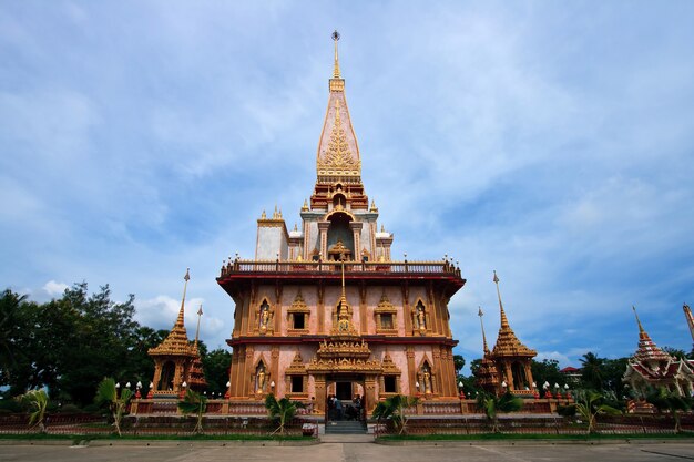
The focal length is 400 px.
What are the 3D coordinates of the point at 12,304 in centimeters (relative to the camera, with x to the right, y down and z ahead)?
(-2526, 553, 3008)

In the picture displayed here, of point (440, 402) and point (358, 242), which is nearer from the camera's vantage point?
point (440, 402)

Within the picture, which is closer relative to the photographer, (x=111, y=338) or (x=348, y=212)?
(x=348, y=212)

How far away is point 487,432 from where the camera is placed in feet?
56.5

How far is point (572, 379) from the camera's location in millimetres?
67312

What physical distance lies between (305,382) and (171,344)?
890 cm

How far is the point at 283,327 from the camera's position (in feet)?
86.6

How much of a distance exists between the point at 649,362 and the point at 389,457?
34936 mm

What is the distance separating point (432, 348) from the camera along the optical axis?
85.4 feet

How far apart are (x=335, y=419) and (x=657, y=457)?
14.8 metres

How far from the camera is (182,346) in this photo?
1001 inches

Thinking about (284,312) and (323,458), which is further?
(284,312)

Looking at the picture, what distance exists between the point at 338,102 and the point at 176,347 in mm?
30691

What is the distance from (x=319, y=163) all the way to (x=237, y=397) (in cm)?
2321

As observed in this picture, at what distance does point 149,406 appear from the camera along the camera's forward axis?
2147 cm

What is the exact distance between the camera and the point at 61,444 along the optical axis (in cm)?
1541

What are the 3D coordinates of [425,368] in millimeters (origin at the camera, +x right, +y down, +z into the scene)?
(5023, 8836, 25578)

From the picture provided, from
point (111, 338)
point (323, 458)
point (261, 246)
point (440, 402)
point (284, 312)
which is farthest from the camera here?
point (111, 338)

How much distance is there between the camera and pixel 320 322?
26.5 meters

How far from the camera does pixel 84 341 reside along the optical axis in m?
39.4

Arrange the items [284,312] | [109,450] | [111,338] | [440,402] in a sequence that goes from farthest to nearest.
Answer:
[111,338] > [284,312] > [440,402] > [109,450]

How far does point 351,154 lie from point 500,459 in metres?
32.6

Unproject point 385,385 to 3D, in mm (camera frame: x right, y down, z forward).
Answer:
(2412, 9717, 25094)
